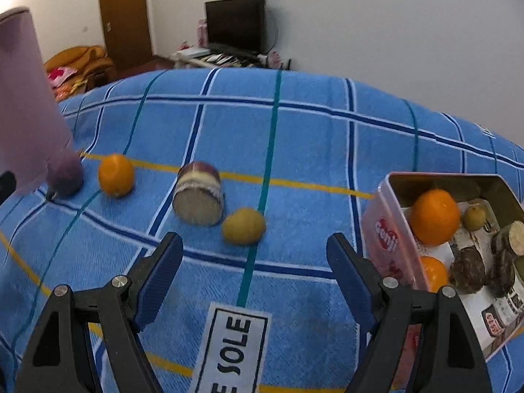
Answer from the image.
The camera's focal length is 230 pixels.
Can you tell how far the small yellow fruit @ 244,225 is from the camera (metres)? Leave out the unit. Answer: 0.143
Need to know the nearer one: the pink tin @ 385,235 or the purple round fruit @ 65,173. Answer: pink tin
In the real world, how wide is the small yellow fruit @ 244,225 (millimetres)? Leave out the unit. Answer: 30
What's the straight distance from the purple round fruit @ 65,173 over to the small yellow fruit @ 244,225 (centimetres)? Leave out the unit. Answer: 18.3
